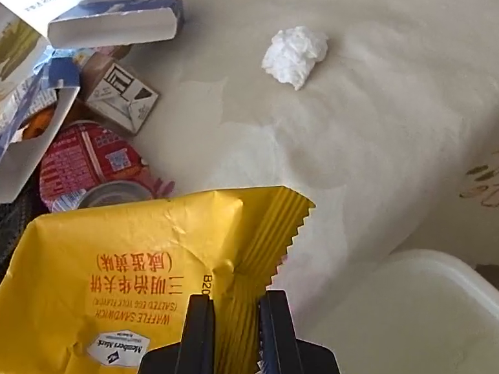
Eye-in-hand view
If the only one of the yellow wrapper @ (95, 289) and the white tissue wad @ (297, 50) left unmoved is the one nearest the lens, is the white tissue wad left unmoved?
No
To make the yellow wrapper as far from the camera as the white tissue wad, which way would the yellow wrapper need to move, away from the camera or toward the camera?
Away from the camera
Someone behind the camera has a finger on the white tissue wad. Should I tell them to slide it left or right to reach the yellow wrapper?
Left
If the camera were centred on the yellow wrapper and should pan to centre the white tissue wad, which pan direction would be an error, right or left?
Left
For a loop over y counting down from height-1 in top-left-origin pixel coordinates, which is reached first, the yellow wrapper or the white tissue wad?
The yellow wrapper
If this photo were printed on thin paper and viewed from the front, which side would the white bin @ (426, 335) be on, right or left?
Right
